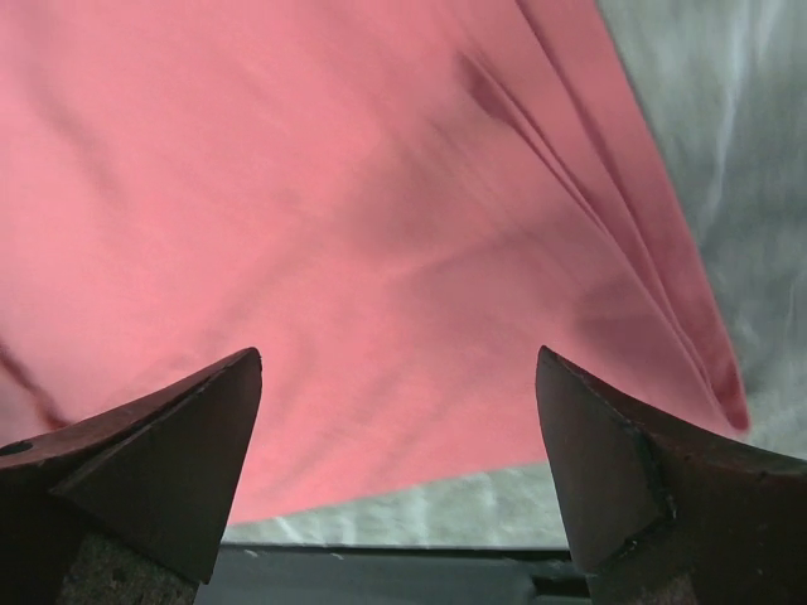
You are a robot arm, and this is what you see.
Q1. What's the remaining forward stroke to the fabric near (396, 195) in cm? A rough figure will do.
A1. 5 centimeters.

